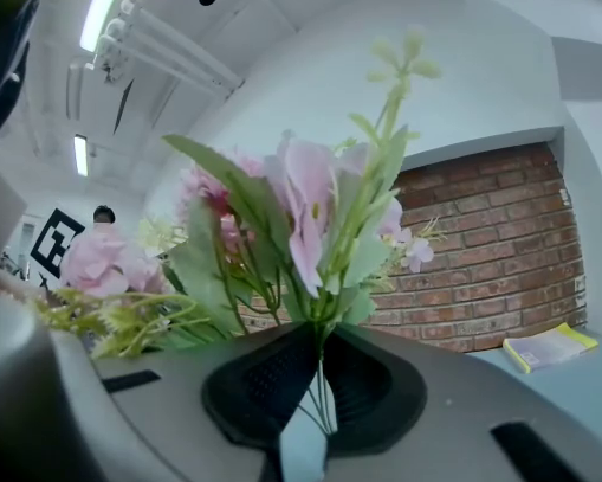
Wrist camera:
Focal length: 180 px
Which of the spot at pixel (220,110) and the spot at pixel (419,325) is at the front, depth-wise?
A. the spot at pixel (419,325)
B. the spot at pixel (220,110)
A

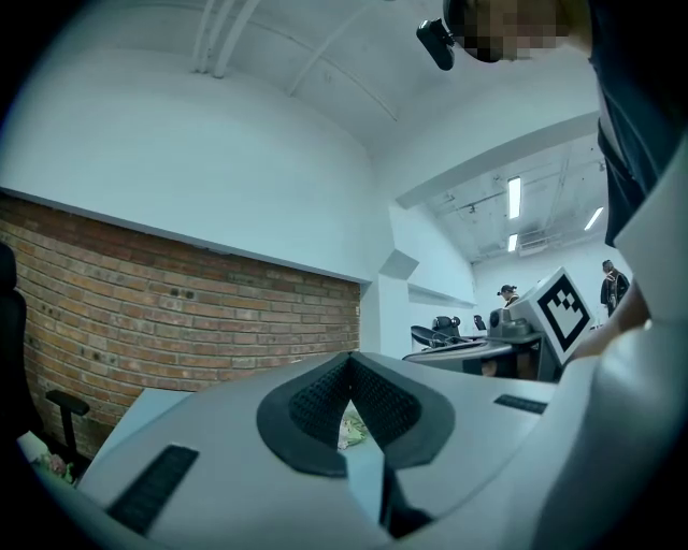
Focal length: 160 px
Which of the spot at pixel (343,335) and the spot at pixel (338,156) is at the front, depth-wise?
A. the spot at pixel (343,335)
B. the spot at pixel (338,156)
A

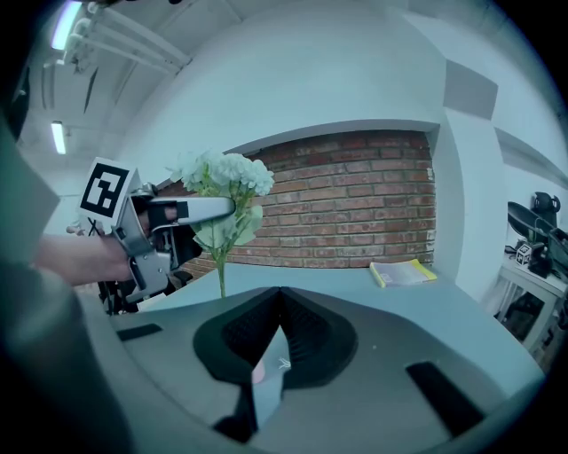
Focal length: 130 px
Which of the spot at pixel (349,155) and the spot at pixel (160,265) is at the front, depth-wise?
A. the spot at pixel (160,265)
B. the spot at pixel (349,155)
A

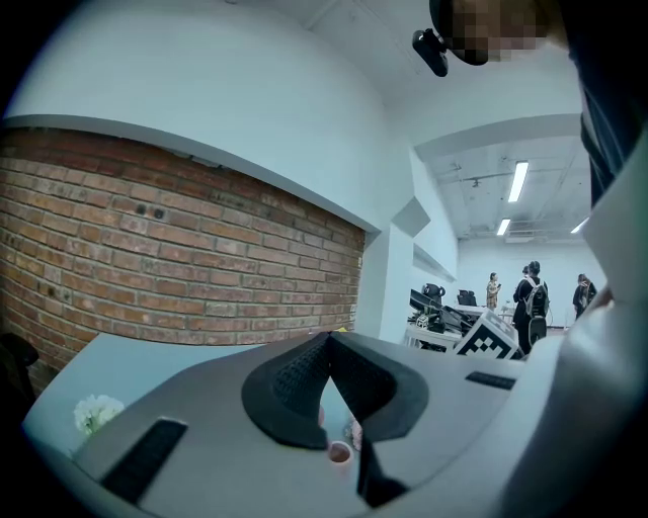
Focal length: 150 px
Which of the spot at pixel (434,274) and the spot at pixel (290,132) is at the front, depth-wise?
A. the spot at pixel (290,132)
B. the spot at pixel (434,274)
A

